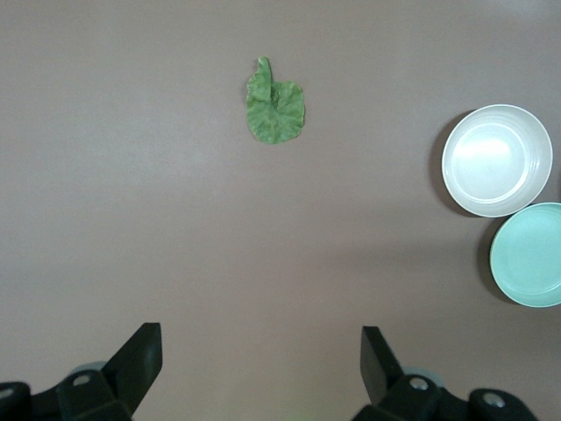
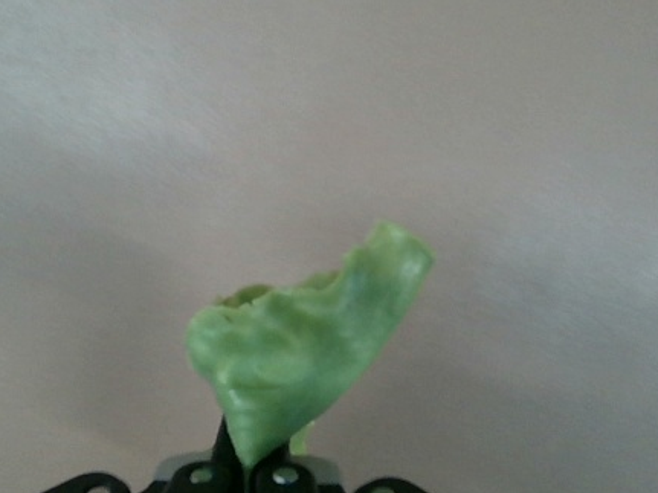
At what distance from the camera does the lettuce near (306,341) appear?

139 millimetres.

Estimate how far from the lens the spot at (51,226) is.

272 millimetres.

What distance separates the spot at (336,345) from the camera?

141 millimetres.

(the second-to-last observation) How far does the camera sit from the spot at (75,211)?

630 millimetres.

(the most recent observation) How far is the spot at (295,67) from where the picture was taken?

268 millimetres.

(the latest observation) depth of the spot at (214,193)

273 millimetres.

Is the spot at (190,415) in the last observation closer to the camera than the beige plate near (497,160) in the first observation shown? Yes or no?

Yes.

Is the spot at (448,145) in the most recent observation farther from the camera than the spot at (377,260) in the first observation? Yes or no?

No.

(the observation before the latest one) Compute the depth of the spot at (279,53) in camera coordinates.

599 millimetres.

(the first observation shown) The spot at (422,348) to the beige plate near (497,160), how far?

387 millimetres.

